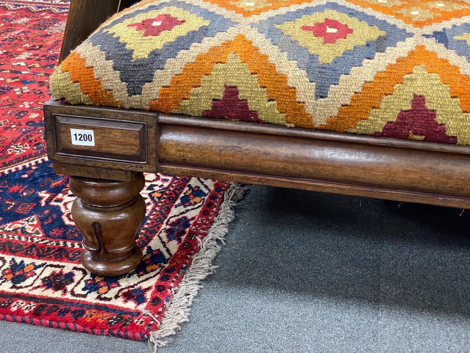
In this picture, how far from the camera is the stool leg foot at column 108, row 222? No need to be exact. 94 cm
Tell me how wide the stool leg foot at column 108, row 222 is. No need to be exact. 9 cm
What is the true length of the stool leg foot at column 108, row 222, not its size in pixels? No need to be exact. 14 cm
